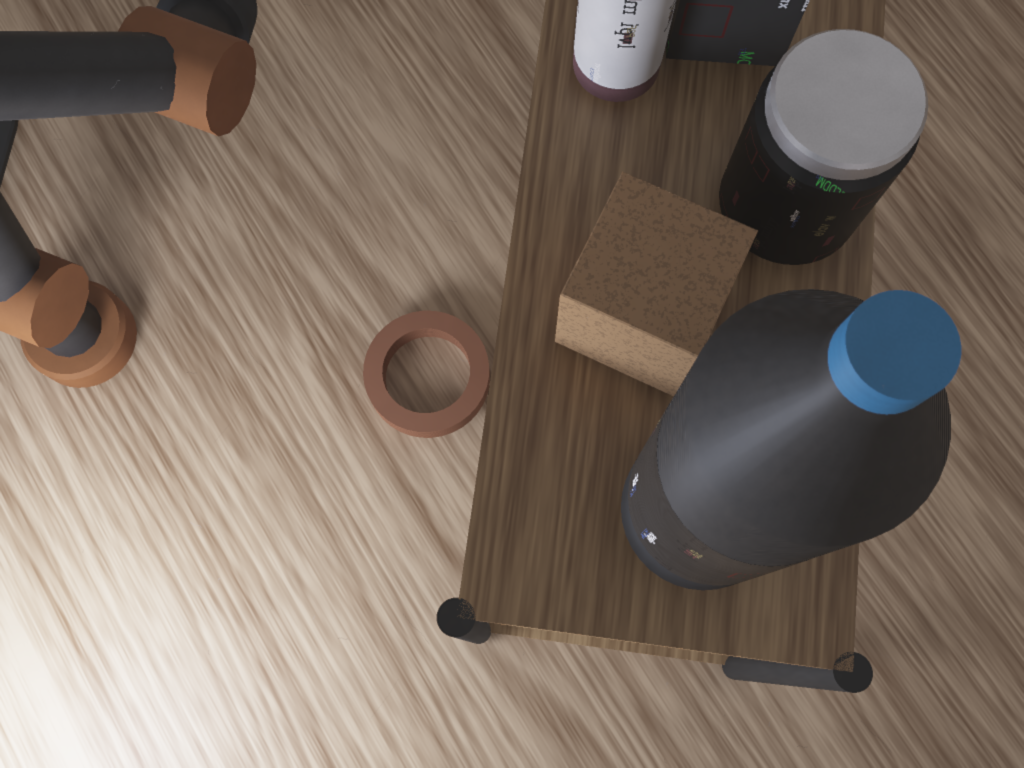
the bottle @ (795,436) z-depth = 12 inches
the box @ (651,283) observed depth = 20 inches
the spot at pixel (942,13) depth value = 39 inches
the jar @ (823,143) depth value = 19 inches
